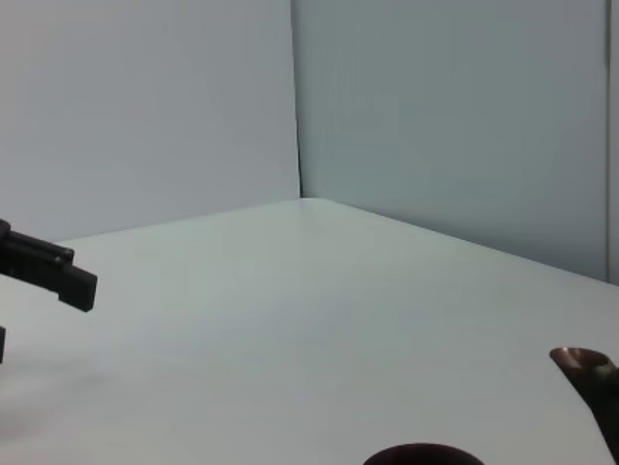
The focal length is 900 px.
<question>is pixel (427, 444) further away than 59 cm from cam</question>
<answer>Nope.</answer>
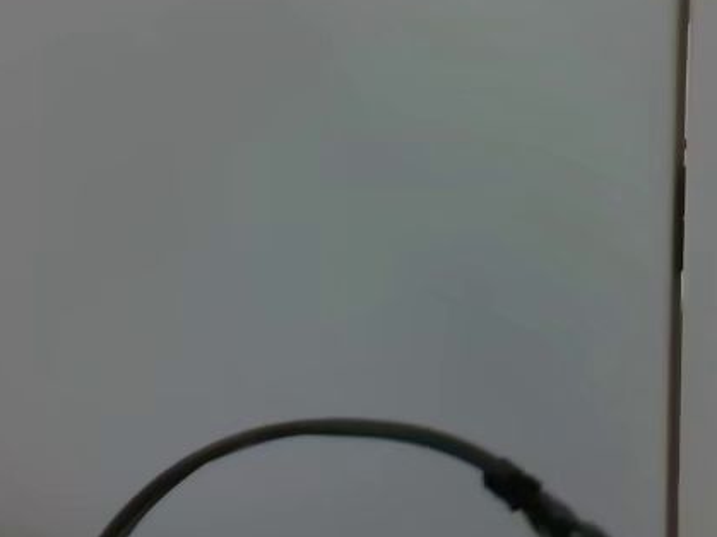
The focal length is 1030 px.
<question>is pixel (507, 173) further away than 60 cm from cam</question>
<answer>Nope.</answer>
